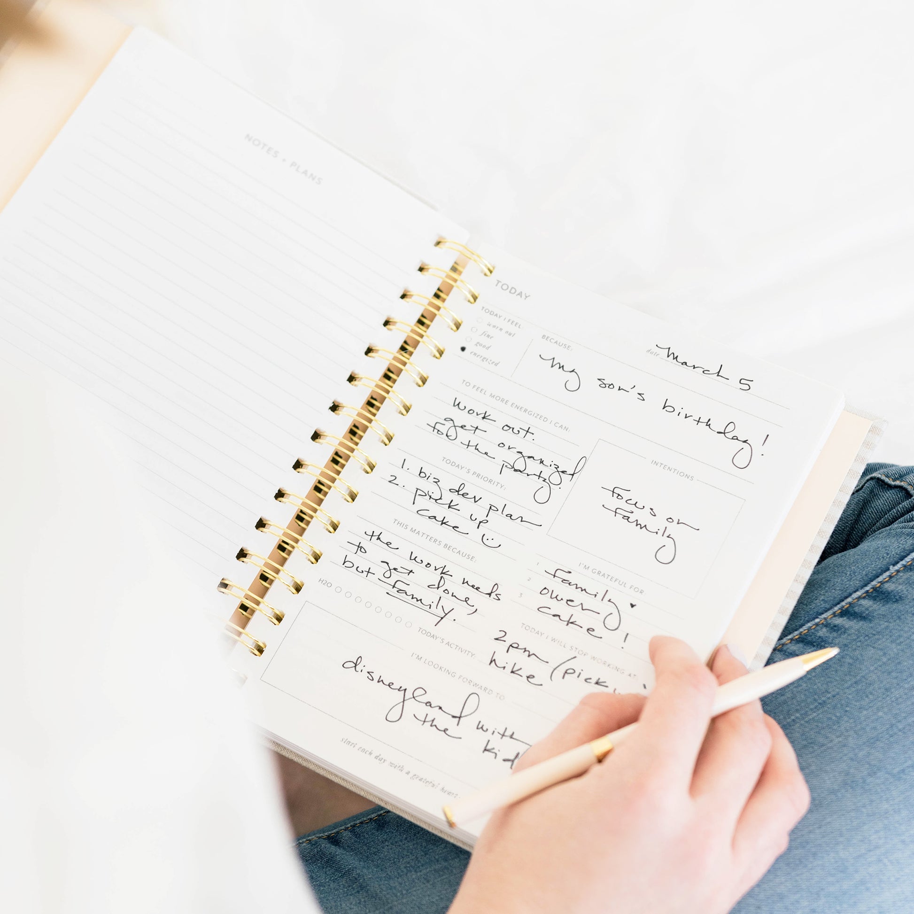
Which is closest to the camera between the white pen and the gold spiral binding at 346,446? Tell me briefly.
The white pen is closest.
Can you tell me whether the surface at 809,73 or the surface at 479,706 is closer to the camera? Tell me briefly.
Pretty sure it's the surface at 479,706.
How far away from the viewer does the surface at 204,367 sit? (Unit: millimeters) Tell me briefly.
The camera is 459 mm from the surface at 204,367.
